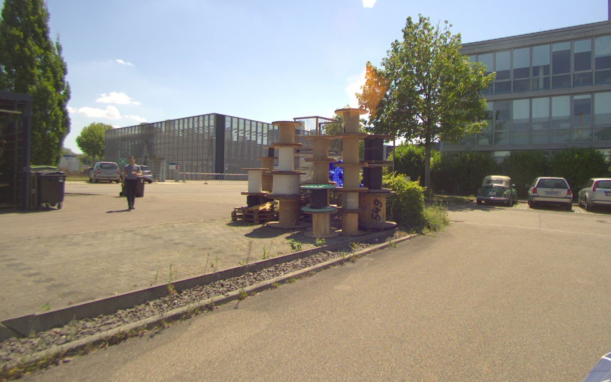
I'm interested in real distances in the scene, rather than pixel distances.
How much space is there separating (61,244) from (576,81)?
29.5 metres

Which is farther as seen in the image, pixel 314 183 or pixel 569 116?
pixel 569 116

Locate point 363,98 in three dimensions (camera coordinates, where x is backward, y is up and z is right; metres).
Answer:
(-22.60, 5.51, 3.64)

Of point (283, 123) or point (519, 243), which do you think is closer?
point (519, 243)

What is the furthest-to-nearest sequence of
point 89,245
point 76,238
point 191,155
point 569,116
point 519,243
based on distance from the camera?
point 191,155
point 569,116
point 519,243
point 76,238
point 89,245

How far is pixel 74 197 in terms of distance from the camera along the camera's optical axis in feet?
51.6

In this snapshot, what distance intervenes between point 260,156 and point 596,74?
2436cm

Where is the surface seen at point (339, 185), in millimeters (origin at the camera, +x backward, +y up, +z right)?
(-8769, 124, 818)

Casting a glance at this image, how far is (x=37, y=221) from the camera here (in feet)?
31.7

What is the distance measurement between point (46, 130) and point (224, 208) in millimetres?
9252

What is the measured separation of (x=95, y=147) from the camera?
79.3 metres

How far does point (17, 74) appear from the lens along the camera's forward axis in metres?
15.2

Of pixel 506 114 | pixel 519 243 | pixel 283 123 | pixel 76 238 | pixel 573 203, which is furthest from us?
pixel 506 114

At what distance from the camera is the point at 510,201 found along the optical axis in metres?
17.7

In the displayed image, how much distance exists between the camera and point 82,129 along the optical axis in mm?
81191

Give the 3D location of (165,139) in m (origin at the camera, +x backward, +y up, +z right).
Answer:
(-58.79, 7.80, -22.07)

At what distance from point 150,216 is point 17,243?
394 centimetres

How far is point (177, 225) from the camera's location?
9.37m

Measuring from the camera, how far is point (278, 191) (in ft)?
30.8

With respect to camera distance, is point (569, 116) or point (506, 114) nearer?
point (569, 116)

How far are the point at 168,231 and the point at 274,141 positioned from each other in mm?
3209

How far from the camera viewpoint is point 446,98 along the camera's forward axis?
75.2 feet

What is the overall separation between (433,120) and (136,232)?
1773 centimetres
